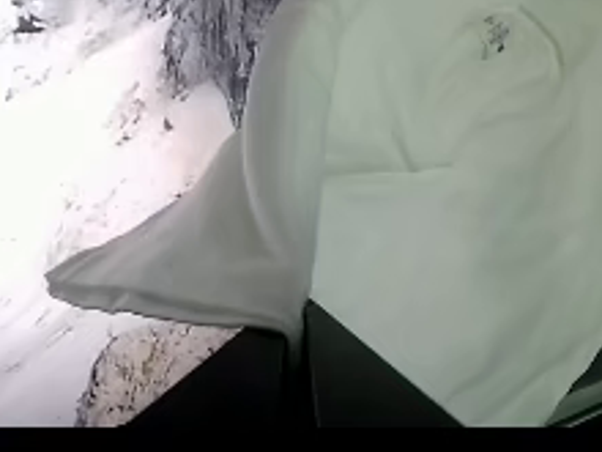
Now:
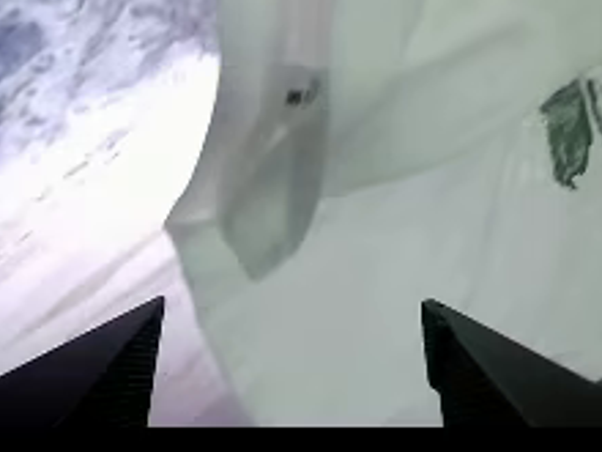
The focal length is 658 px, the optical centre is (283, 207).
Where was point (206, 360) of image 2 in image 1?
out of view
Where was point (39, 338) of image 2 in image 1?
out of view
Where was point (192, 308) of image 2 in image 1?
out of view
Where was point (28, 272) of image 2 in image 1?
out of view
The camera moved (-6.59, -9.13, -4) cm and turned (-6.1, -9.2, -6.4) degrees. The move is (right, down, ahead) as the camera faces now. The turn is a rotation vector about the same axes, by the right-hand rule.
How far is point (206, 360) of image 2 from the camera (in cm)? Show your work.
Match in image 1: out of view, so can't triangulate
Depth ≈ 33.9 cm
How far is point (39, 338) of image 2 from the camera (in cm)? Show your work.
Match in image 1: out of view, so can't triangulate
Depth ≈ 29.2 cm
